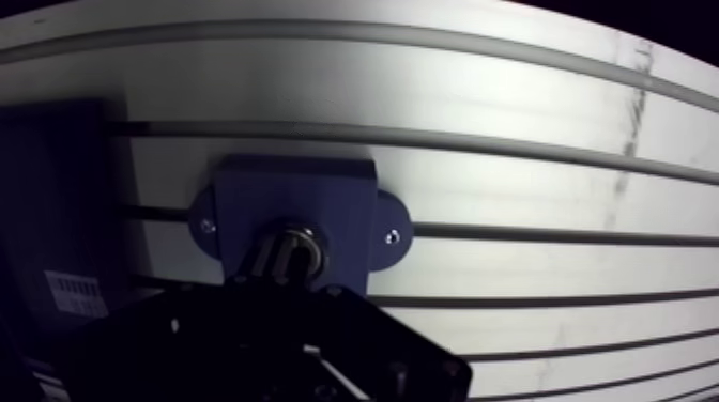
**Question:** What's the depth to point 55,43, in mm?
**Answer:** ~173 mm

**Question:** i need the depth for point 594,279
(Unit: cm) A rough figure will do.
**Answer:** ~24 cm

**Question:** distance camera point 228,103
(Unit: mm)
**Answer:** ~188 mm

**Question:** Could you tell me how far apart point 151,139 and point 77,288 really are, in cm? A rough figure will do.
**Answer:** ~13 cm

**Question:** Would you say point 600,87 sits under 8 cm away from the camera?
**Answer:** no

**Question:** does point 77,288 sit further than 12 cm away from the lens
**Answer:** yes

